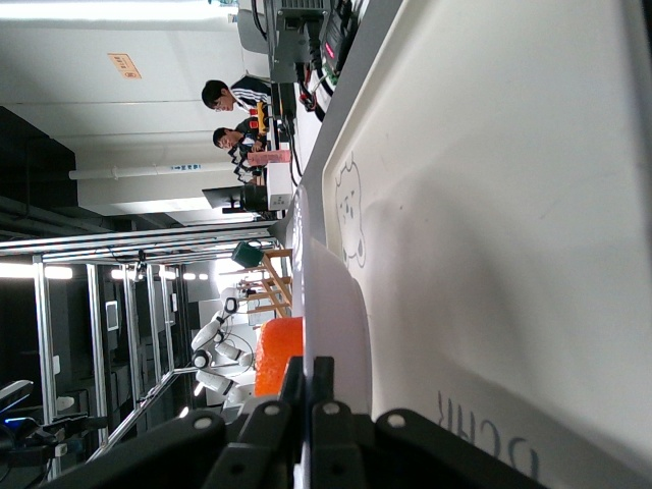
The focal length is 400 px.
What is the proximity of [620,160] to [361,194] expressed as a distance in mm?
233

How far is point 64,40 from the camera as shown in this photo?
10.047ft

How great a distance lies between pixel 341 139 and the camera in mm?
326

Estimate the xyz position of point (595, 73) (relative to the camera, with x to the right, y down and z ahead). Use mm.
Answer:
(65, -42, 96)

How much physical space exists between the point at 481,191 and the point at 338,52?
0.263 m

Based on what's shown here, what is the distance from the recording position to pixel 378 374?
31.7cm

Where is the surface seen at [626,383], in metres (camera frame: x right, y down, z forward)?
(0.072, 0.033, 0.095)

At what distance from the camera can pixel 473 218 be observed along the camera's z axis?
0.157 meters

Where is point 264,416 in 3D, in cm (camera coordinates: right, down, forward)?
(-1.9, 5.0, 11.6)

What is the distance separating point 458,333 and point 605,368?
0.079 meters

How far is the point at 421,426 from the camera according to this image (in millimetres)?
108

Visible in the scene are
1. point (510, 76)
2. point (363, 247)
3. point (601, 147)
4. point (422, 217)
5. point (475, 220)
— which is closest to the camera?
point (601, 147)

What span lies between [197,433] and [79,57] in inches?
162.62

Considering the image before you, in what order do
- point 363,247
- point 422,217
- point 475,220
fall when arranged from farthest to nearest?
point 363,247 → point 422,217 → point 475,220

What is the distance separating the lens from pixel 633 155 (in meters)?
0.088

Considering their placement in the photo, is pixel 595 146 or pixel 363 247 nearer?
pixel 595 146

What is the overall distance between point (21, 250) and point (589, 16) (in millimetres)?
1636

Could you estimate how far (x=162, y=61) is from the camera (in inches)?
135.92

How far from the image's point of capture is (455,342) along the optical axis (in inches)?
7.11

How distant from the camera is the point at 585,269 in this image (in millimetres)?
104

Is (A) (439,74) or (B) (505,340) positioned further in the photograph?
(A) (439,74)

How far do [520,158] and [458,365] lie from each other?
9.9 cm

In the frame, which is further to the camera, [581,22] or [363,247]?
[363,247]
